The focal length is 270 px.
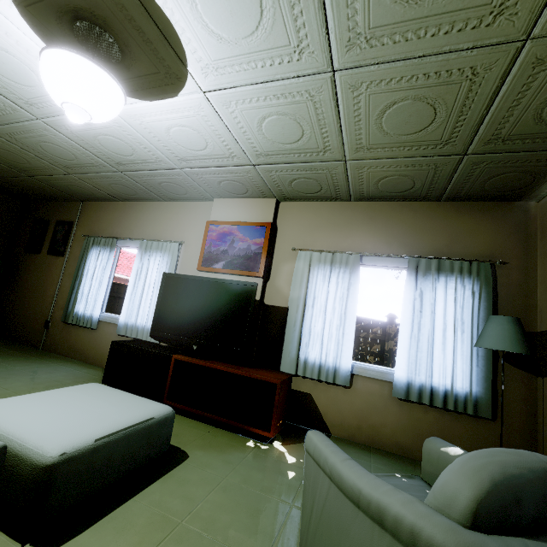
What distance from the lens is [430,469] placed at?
1.44 metres

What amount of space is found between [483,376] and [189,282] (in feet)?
10.8

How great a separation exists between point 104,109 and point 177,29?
0.67 m

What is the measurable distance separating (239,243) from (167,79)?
6.65 ft

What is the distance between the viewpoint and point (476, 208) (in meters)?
3.06

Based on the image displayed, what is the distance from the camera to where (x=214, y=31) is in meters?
1.64

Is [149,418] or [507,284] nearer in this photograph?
[149,418]

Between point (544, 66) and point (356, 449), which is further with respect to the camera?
point (356, 449)

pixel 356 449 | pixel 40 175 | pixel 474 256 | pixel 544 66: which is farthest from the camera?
pixel 40 175

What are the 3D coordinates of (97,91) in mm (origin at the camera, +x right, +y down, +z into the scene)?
(-1076, -1108, 1668)

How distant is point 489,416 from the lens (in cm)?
261

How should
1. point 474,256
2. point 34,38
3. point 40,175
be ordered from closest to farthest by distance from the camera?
point 34,38 → point 474,256 → point 40,175

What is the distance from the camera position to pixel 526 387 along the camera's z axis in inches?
103

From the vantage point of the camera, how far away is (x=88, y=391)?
7.11ft

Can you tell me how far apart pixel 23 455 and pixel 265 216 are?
3162 millimetres

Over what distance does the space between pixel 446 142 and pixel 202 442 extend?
10.8 feet

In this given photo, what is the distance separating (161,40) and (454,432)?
4.09 meters

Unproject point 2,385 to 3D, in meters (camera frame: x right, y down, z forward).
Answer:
(-2.99, 1.23, 3.02)

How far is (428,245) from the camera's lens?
3.14m

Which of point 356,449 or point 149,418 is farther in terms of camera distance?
point 356,449

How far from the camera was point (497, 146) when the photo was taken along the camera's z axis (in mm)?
2199

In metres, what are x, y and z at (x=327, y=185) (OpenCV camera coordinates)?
(0.64, -1.04, 3.23)

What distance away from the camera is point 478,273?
2.87m
